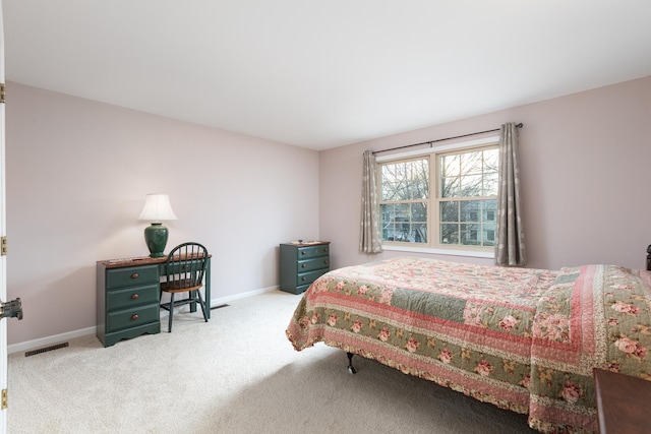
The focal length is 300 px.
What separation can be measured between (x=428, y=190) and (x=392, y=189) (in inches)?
23.5

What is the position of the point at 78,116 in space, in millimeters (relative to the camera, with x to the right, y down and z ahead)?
(-2461, -1005, 2953)

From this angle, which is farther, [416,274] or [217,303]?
[217,303]

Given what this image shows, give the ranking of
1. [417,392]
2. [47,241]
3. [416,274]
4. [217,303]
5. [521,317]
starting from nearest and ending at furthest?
1. [521,317]
2. [417,392]
3. [416,274]
4. [47,241]
5. [217,303]

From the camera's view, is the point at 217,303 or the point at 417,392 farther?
the point at 217,303

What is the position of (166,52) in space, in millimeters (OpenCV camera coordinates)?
(-1184, -1225, 2201)

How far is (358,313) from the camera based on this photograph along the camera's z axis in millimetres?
2002

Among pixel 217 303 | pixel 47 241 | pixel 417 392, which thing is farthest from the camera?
pixel 217 303

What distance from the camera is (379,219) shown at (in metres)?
4.62

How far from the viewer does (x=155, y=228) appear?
3.11 meters

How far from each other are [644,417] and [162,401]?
7.38 ft

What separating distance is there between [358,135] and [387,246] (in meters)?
1.72

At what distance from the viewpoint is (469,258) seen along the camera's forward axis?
3.65 m

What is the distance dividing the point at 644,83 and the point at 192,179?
4700mm

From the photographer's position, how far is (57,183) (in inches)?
111

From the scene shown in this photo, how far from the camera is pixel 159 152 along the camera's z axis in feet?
11.4

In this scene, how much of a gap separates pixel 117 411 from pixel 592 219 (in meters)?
4.17

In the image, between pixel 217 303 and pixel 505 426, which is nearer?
pixel 505 426

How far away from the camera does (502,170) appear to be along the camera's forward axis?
3311mm

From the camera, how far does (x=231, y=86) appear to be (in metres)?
2.77

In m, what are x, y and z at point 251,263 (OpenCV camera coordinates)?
(-1.09, 0.69, 4.37)

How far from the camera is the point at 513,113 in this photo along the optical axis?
10.9 feet

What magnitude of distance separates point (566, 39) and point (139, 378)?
3842mm
